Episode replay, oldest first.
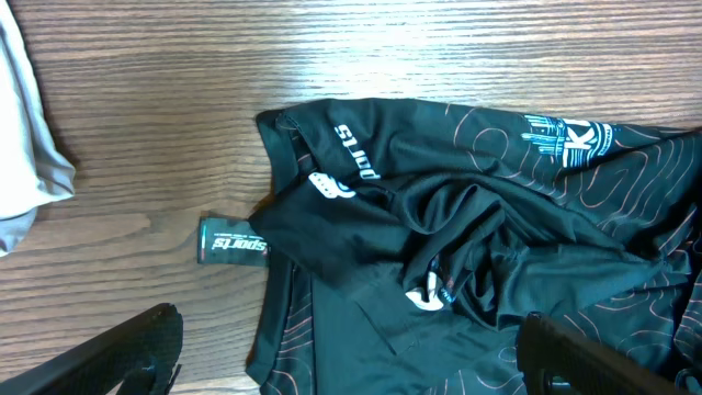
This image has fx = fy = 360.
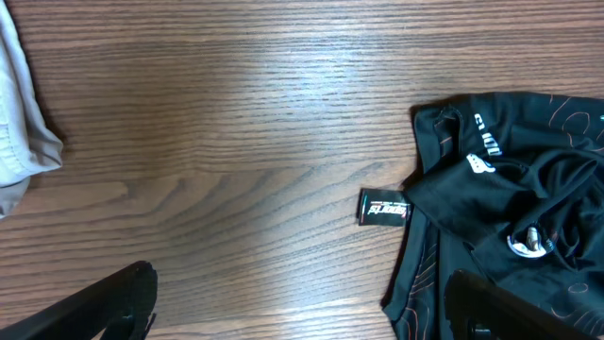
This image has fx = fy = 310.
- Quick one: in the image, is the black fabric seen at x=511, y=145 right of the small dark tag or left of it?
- right
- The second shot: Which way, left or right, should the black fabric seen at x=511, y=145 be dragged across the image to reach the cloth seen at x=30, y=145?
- left
